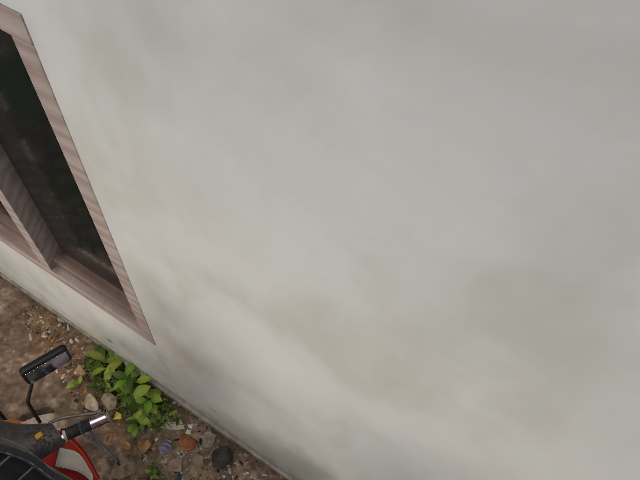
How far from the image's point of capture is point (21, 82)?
3.572ft

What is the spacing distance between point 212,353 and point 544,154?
1.250 metres

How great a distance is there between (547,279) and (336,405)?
2.595 feet

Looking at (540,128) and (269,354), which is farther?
(269,354)

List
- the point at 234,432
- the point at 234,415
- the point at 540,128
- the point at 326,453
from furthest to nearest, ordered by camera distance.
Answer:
1. the point at 234,432
2. the point at 234,415
3. the point at 326,453
4. the point at 540,128

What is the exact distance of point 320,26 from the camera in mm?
495

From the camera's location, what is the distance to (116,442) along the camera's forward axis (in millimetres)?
2140

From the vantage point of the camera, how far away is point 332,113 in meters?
0.566

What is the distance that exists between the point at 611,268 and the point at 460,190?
0.178 metres

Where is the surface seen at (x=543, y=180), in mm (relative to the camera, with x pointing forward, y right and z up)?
(478, 226, 60)

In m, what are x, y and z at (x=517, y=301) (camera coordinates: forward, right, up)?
(0.614, 0.257, -0.080)

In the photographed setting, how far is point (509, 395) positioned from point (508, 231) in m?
0.358

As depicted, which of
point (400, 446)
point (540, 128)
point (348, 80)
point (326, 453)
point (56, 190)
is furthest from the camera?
point (326, 453)

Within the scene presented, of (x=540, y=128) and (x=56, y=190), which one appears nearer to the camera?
(x=540, y=128)

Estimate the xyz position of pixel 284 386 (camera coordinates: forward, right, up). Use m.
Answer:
(1.334, -0.100, -0.414)

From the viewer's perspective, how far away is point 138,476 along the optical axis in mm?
2069

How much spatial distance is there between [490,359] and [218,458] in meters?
1.741

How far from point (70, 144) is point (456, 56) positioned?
86.7 cm

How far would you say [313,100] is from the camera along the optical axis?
1.863ft

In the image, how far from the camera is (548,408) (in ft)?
2.417

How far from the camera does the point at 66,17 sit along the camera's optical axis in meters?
0.716

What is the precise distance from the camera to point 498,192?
51.6 centimetres

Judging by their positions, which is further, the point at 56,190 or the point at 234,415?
the point at 234,415
